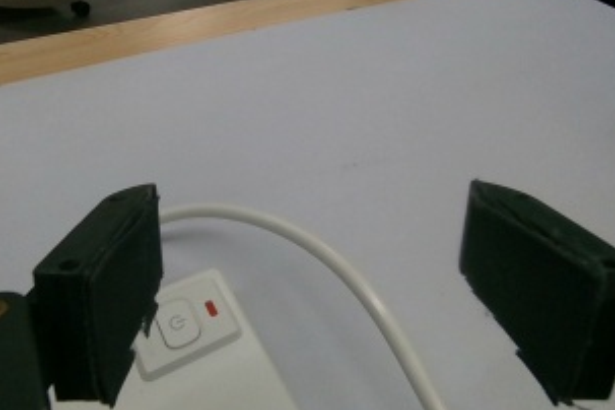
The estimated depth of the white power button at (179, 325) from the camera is 16.2 centimeters.
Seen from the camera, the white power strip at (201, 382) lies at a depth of 15.1 centimeters.
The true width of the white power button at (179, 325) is 1.4 centimeters.
